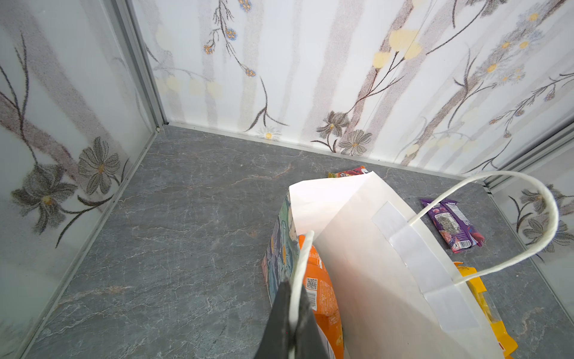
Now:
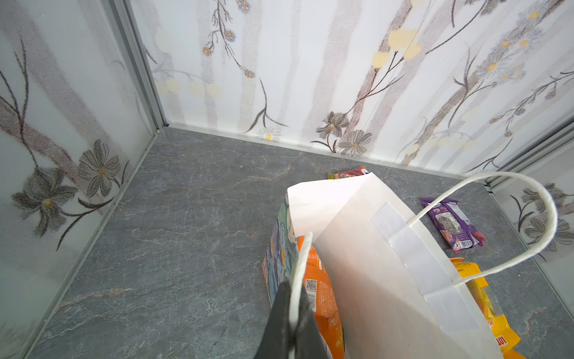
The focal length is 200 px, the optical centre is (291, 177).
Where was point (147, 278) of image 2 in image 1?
[146, 276]
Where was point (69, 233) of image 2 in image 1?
[68, 231]
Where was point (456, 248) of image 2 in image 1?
[455, 248]
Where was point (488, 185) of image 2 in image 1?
[487, 186]
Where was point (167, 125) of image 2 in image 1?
[167, 123]
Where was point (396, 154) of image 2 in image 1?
[396, 154]
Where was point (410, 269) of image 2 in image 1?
[410, 268]
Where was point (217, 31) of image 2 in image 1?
[218, 30]
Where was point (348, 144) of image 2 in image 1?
[348, 144]
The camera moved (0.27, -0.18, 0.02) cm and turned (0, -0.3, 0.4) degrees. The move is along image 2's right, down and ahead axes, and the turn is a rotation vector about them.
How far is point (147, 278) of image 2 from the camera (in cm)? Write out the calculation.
Match in image 1: (146, 276)
Lens distortion: small, but non-square pixels can throw off triangulation
Estimated depth: about 34.7 cm
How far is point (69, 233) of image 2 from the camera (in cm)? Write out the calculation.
Match in image 1: (68, 231)
Lens distortion: small
With the camera's turn undone = (68, 231) rotated by (0, 0.3, -0.4) degrees = (71, 232)
Disparity in x = 71 - 69 = 2 px, too small to triangulate
Estimated depth: about 33.1 cm
